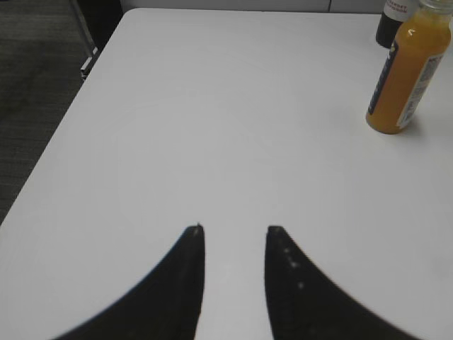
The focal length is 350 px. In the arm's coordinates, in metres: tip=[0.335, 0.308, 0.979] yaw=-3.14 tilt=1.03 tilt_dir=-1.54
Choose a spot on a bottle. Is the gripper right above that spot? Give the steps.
Bottle: pixel (422, 39)
Going straight down, the gripper lands: below the image
Gap right in the image ≈ 0.192 m
Gap up in the image ≈ 0.280 m
Image right, in the arm's axes = (cos(yaw), sin(yaw)) = (cos(-3.14), sin(-3.14)) = (-1.000, -0.002)
Image up, in the arm's axes = (-sin(yaw), cos(yaw)) = (0.002, -1.000)
Move = gap right × image right + gap up × image up = 0.192 × (-1.000, -0.002) + 0.280 × (0.002, -1.000) = (-0.191, -0.280) m
Goal = tip + move = (0.335, 0.308) + (-0.191, -0.280) = (0.144, 0.028) m
Distance to move = √((-0.191)² + (-0.280)²) = 0.339 m
Lined up (within 0.02 m)? 0.339 ≥ 0.02, so no
